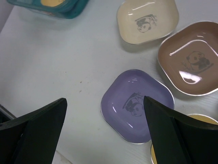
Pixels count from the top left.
side offset from the fingertips to the bin at (68,9) (cm): 12.1 to the left
lateral correction for the purple plate at (136,104) (cm): 7.0 to the right
remaining stroke from fingertips to the brown plate at (190,58) (cm): 15.5
fingertip-to-brown plate at (190,58) lateral offset (cm): 19.0 to the right
